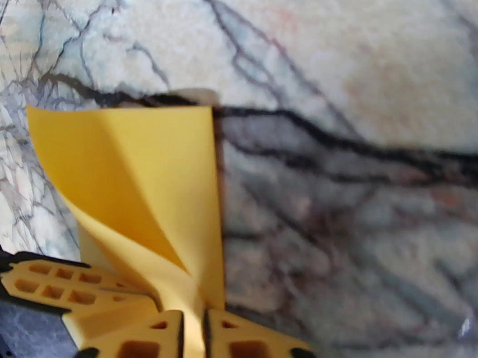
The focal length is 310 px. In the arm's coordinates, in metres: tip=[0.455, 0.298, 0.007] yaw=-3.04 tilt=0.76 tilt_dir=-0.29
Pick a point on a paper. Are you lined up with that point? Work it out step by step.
Paper: at (136, 174)
Where the gripper would land if it went straight down: (204, 297)
Error right in the picture: about -0.027 m
Error up in the picture: about 0.038 m
Picture right, in the arm's axes = (cos(yaw), sin(yaw)) = (cos(-3.04), sin(-3.04)) = (-0.995, -0.101)
Picture up, in the arm's axes = (-sin(yaw), cos(yaw)) = (0.101, -0.995)
Move = error right * picture right + error up * picture up = -0.027 * (-0.995, -0.101) + 0.038 * (0.101, -0.995) = (0.031, -0.035) m
Target = tip + move = (0.455, 0.298) + (0.031, -0.035) = (0.486, 0.263) m
Length of the move = sqrt(0.031^2 + (-0.035)^2) = 0.047 m
Lined up (within 0.02 m)? 0.047 >= 0.02, so no
